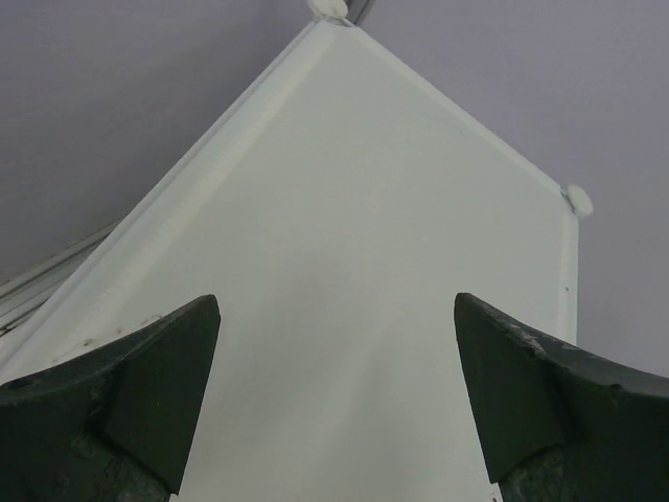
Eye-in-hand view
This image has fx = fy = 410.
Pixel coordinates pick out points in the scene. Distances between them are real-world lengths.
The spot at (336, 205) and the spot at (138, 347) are 18 centimetres apart.
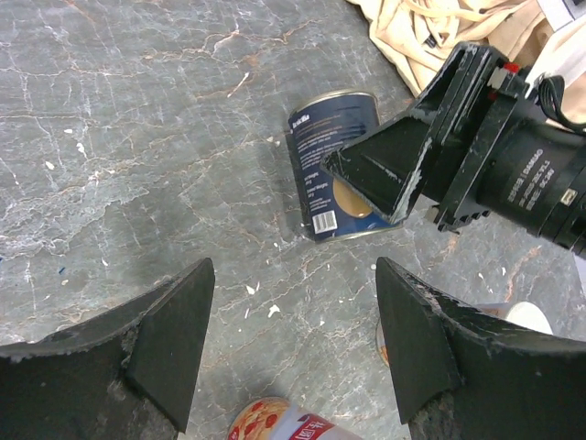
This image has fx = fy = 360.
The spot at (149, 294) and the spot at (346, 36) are 36 centimetres apart.
